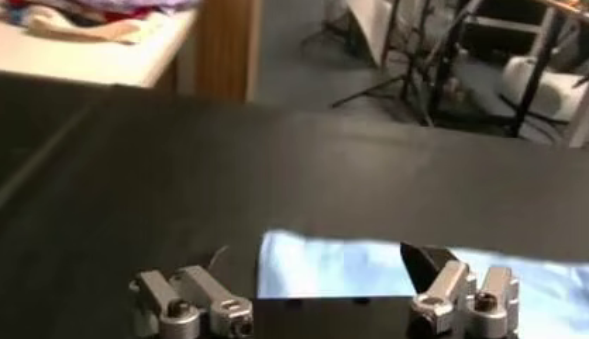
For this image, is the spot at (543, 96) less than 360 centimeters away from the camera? yes
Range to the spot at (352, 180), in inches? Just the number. 18.6
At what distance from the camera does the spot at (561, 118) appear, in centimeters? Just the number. 261.0
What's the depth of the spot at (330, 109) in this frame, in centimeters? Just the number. 245.9
